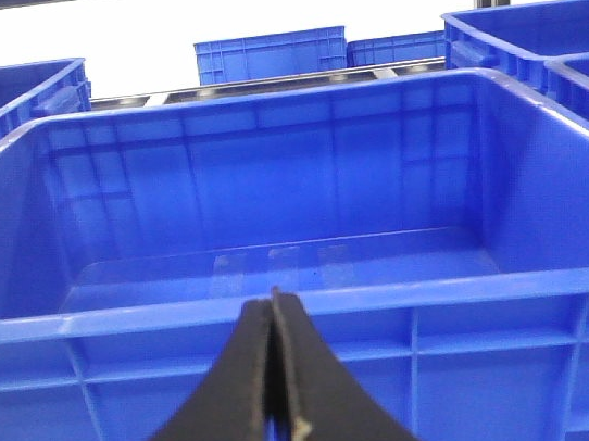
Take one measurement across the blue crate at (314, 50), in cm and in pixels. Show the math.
True size ≈ 42.9 cm
Opposite edges: (198, 64), (344, 46)
Size in pixels = √((344 − 198)² + (64 − 46)²) = 147 px
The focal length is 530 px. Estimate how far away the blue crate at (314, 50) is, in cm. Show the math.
Depth = focal length × true size / size in pixels = 530 × 42.9 / 147 = 154.7 cm
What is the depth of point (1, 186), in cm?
43.1
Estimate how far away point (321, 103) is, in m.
0.49
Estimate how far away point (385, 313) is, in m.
0.21
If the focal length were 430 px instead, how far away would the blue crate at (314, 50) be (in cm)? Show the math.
Depth = focal length × true size / size in pixels = 430 × 42.9 / 147 = 125.5 cm
